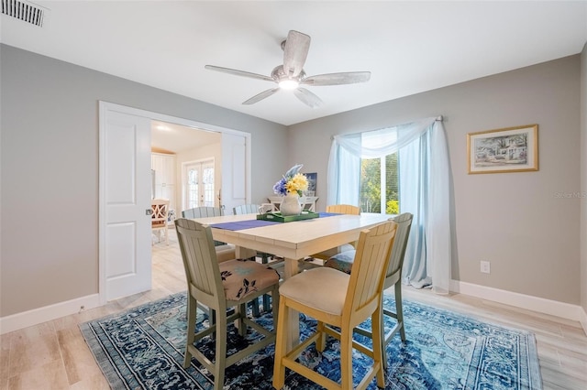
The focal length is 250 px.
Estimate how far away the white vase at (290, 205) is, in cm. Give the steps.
Edges: (279, 207), (302, 207)
True size ≈ 20.1 cm
Size in pixels = 302 - 279 = 23 px
Depth = focal length * true size / size in pixels = 250 * 20.1 / 23 = 218.5 cm
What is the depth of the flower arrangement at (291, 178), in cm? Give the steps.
Edges: (273, 186), (308, 186)
True size ≈ 30.8 cm
Size in pixels = 308 - 273 = 35 px
Depth = focal length * true size / size in pixels = 250 * 30.8 / 35 = 220.0 cm
